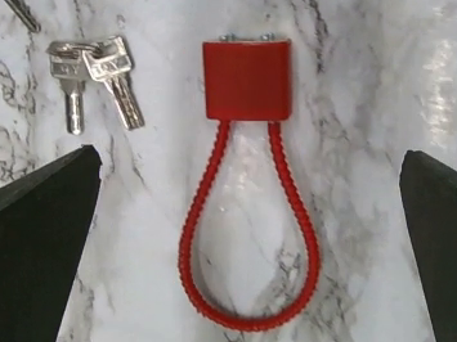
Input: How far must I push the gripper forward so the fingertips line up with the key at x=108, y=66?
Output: About 6.6 centimetres along the axis.
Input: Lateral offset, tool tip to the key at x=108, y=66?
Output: Just about 6.2 centimetres to the left.
